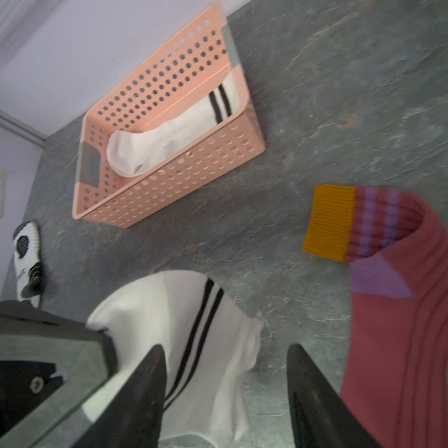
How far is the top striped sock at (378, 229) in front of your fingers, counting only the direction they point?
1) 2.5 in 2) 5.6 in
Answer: 2
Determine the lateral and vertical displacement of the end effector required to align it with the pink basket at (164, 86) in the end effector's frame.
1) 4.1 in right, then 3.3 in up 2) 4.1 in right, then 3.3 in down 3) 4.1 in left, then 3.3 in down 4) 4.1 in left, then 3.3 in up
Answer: 4
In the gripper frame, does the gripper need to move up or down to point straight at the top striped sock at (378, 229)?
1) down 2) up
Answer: 1
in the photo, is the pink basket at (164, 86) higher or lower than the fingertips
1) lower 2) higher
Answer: 2
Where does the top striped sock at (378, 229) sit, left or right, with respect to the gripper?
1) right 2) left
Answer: 1
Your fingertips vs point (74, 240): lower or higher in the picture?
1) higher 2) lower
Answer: 2
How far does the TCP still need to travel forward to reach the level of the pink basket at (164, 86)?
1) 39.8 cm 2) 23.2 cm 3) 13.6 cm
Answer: 1
